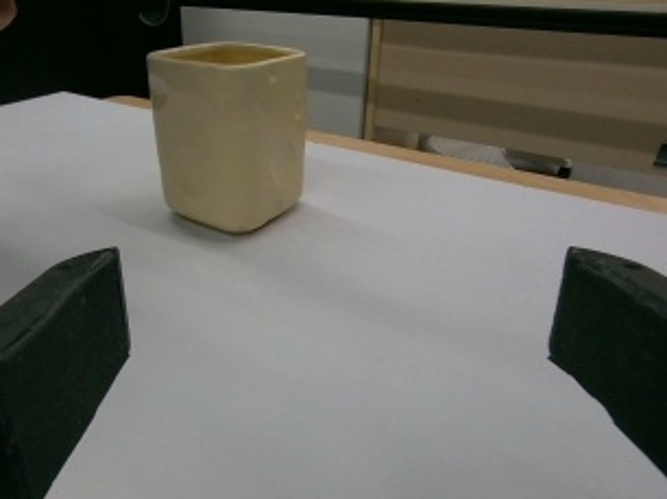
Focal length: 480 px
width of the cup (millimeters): 99
